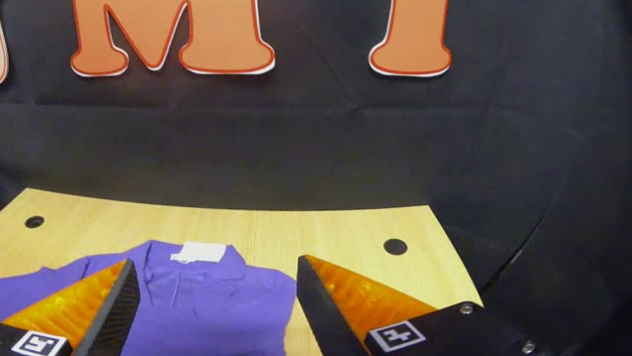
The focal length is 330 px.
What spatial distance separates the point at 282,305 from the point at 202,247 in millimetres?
219

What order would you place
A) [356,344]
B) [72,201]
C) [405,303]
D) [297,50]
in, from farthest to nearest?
[72,201] → [297,50] → [405,303] → [356,344]

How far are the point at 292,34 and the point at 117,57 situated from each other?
0.30 m

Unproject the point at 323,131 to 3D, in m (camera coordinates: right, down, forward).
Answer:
(0.015, -0.095, 0.586)

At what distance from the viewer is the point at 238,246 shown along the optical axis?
63.4 centimetres

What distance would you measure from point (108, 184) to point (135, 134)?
0.659 feet

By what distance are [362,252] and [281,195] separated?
0.743 feet

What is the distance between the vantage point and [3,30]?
319mm

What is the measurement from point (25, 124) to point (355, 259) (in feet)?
2.58

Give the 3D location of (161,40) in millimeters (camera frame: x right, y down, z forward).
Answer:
(-231, -245, 411)

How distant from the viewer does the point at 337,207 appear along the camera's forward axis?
0.75 meters

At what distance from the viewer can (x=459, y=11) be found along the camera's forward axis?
449 mm

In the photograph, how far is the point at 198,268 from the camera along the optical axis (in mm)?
552

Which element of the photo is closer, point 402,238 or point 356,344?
point 356,344

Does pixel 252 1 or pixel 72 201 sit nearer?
pixel 252 1

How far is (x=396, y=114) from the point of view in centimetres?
58.0

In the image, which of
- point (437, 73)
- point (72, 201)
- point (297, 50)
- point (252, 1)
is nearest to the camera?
point (252, 1)

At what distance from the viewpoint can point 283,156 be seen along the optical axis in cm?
61.8

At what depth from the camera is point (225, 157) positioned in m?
0.60

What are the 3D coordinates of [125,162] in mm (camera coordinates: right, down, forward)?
(-394, -29, 581)

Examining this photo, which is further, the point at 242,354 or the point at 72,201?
the point at 72,201

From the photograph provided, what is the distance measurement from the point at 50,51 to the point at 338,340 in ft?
2.09

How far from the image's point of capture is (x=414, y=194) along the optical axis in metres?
0.76
